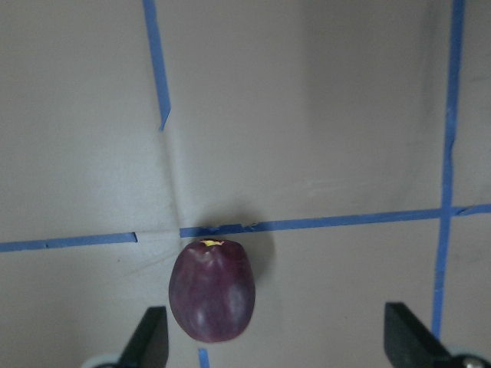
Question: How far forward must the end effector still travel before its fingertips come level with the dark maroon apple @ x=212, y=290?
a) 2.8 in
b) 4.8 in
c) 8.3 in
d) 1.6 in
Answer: b

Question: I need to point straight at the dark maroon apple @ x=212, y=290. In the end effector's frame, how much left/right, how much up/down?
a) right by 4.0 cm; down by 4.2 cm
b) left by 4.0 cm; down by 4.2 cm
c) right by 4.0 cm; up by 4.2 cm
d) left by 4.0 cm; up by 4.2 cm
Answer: b

